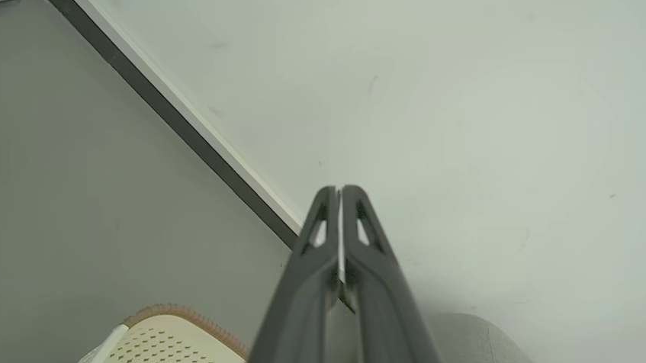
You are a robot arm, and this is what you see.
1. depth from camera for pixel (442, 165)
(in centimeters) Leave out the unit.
66.9
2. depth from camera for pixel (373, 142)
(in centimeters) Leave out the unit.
67.0
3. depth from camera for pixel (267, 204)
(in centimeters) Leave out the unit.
78.2
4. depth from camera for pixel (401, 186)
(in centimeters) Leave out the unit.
71.1
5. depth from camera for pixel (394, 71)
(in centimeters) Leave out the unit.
59.2
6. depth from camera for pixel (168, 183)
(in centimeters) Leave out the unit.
67.0
